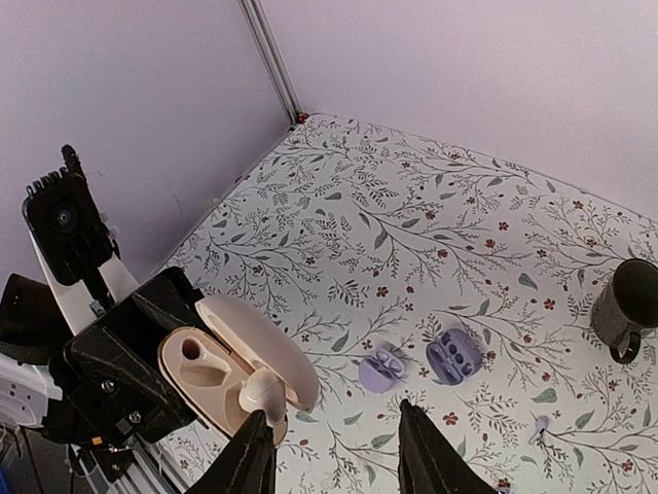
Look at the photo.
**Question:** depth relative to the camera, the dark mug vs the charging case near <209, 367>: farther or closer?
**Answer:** farther

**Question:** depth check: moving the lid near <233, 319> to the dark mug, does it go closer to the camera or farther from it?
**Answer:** farther

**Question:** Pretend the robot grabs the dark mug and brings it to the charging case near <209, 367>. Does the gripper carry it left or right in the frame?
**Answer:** left

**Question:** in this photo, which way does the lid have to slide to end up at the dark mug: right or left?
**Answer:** right

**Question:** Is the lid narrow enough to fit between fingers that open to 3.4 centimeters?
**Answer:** yes

